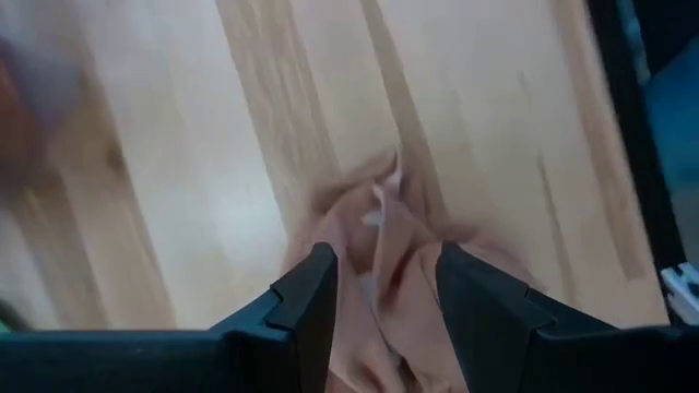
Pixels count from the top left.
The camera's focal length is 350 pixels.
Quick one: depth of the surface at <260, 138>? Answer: The depth is 23.4 cm.
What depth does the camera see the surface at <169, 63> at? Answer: Roughly 23.2 cm from the viewpoint.
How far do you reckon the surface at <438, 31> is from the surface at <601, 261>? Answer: approx 19.1 cm
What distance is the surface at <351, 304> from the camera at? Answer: Its depth is about 19.1 cm.
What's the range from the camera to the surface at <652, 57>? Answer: Somewhere near 24.1 cm.
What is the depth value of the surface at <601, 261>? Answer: Its depth is about 24.0 cm.
